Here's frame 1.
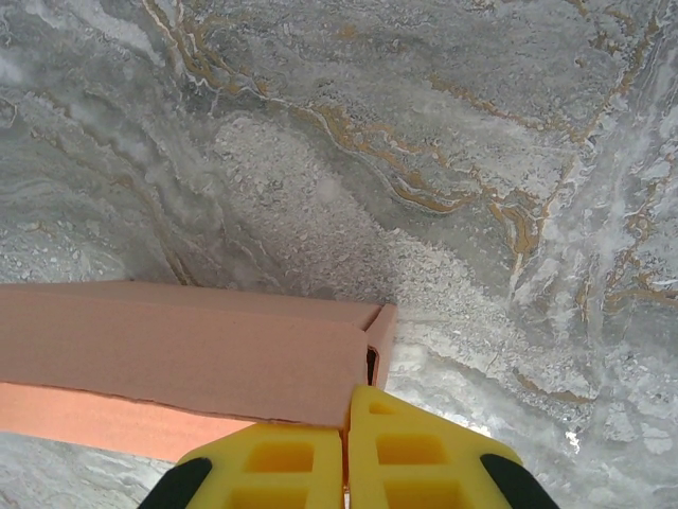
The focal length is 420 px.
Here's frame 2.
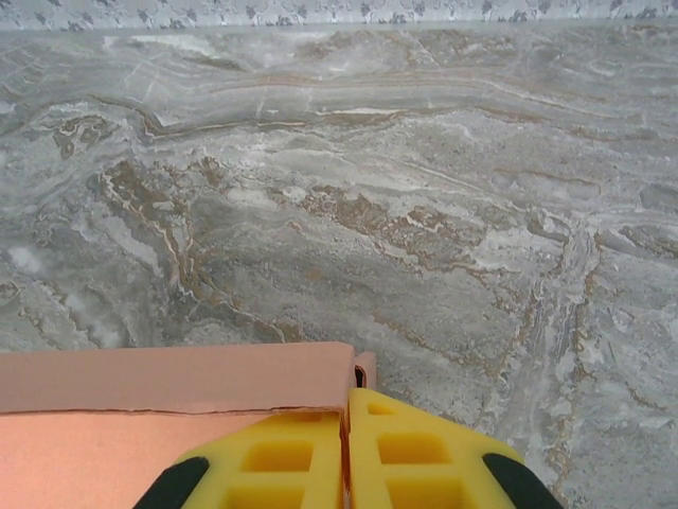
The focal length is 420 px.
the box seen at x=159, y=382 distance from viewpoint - 99 mm
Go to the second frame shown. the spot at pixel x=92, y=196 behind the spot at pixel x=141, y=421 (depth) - 202 mm
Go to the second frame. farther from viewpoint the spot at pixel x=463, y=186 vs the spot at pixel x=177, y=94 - the spot at pixel x=177, y=94
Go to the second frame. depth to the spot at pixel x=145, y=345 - 241 mm
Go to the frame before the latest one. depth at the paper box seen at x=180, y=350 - 91 mm
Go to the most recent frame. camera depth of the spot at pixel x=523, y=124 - 306 mm
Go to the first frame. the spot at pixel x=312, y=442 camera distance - 70 mm
